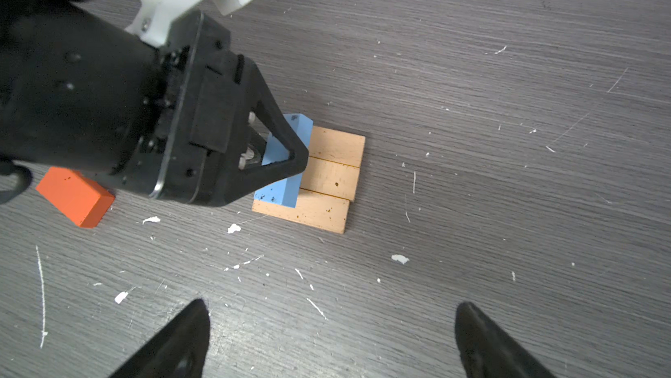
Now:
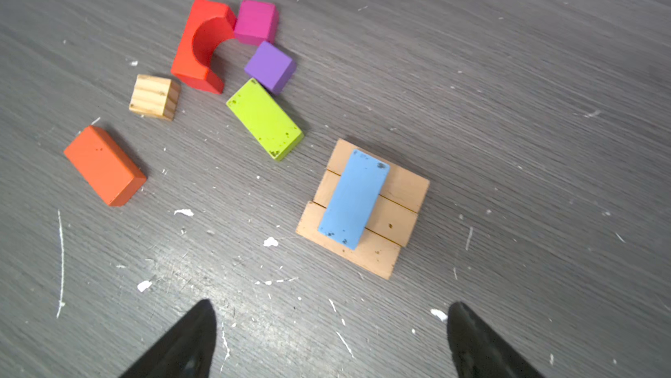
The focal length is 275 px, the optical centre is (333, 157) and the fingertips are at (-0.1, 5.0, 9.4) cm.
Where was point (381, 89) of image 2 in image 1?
[313, 72]
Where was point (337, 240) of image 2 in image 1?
[288, 206]
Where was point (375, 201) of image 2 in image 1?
[318, 165]
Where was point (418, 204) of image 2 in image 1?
[359, 160]
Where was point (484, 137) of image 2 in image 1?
[410, 91]
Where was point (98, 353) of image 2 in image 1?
[83, 373]
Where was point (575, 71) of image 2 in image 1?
[478, 18]
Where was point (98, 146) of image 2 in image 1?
[66, 176]
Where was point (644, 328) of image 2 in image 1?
[593, 226]
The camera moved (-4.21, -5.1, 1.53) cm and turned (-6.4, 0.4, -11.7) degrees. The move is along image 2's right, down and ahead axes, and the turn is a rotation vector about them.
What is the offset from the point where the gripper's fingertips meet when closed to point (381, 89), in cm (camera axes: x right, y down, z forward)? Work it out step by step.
Match in image 1: (313, 72)
Lens distortion: small
With the camera's turn undone = (313, 72) rotated by (6.4, -0.4, 11.7) degrees = (332, 35)
Parallax in y = 35 - 89 = -54 px
Pixels from centre = 35 - 157 = -122 px
Depth = (focal length * move down - pixels from centre * move ahead) / parallax = (275 * (-5.1) - (-122) * 1.53) / (-54) = (-1402.5 - (-186.66)) / (-54) = -1215.84 / (-54) = 22.5 cm
Right of the camera ~ 3.9 cm
Down from the camera ~ -5.2 cm
Offset = (right, down, depth) - fingertips = (3.9, -5.2, 22.5) - (-0.1, 5.0, 9.4) = (4.0, -10.2, 13.1) cm
Would closing now pinch that exact spot? no
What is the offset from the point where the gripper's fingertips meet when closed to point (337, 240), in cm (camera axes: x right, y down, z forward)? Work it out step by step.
Match in image 1: (288, 206)
Lens distortion: small
With the camera's turn undone = (288, 206) rotated by (6.4, -0.4, 11.7) degrees = (281, 165)
Parallax in y = 165 - 240 = -75 px
Pixels from centre = 165 - 157 = 8 px
Depth = (focal length * move down - pixels from centre * move ahead) / parallax = (275 * (-5.1) - 8 * 1.53) / (-75) = (-1402.5 - 12.24) / (-75) = -1414.74 / (-75) = 18.9 cm
Right of the camera ~ 0.3 cm
Down from the camera ~ 5.3 cm
Offset = (right, down, depth) - fingertips = (0.3, 5.3, 18.9) - (-0.1, 5.0, 9.4) = (0.4, 0.3, 9.5) cm
Would closing now pinch that exact spot? no
